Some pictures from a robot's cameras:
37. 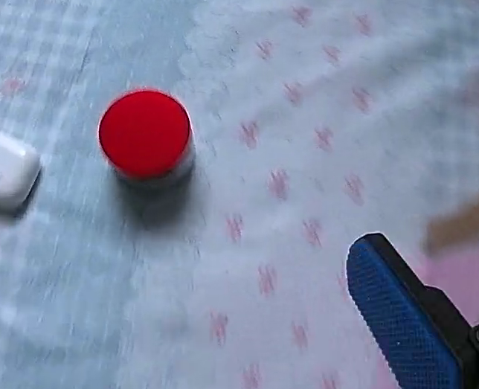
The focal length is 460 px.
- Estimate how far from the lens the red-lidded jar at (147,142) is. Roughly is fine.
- 25 centimeters.
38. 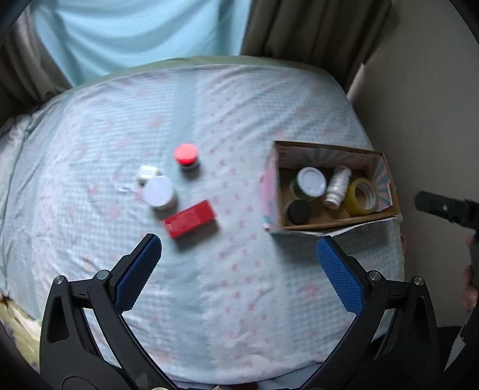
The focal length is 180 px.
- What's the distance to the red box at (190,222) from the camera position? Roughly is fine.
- 35 centimeters.
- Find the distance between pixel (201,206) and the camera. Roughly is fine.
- 36 centimeters.
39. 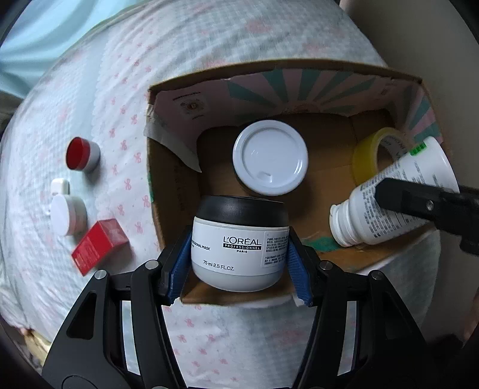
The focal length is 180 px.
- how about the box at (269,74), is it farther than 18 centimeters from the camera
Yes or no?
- No.
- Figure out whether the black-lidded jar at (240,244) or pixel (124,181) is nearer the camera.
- The black-lidded jar at (240,244).
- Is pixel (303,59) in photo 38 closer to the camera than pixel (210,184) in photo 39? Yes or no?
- No.
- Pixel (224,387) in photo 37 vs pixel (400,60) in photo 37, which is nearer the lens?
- Pixel (224,387) in photo 37.
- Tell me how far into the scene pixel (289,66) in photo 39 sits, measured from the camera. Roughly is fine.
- 12 centimeters.
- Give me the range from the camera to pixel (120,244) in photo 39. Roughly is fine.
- 20 centimeters.
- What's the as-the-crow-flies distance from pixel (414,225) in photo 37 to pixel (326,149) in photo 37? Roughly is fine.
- 8 centimeters.
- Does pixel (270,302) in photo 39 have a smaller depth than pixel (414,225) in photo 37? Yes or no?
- Yes.
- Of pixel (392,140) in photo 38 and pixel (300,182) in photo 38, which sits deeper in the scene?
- Pixel (392,140) in photo 38.
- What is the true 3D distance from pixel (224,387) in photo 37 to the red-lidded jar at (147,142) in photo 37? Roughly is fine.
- 15 centimeters.
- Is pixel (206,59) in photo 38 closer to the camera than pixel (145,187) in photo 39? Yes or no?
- No.
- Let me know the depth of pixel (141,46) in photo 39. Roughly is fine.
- 24 centimeters.
